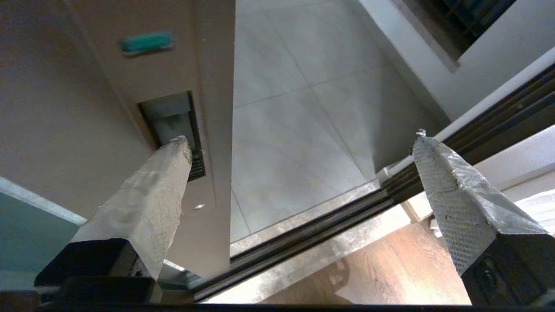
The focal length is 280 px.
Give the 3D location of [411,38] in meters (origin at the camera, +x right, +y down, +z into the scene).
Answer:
(0.703, -0.639, 1.464)

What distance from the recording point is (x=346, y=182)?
130.7cm

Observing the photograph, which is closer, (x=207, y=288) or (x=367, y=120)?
(x=207, y=288)

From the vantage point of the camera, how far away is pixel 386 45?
1.635m

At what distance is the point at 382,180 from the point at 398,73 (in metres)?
0.737

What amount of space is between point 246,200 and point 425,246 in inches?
30.69

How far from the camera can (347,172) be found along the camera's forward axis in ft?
4.369

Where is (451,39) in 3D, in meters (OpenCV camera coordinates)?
(0.838, -0.582, 1.340)

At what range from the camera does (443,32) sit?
1.353 metres

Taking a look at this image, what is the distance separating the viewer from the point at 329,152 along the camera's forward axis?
135.9 cm

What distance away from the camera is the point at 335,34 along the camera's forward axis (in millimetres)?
1688

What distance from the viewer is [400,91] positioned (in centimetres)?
158.2

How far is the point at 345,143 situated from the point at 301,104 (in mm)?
299

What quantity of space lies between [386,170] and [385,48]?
2.739ft

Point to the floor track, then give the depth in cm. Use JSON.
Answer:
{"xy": [303, 234], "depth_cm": 114.9}

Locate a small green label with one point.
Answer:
(147,42)

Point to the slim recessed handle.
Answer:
(173,116)

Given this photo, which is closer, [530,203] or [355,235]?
[530,203]

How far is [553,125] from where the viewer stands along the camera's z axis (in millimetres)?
681
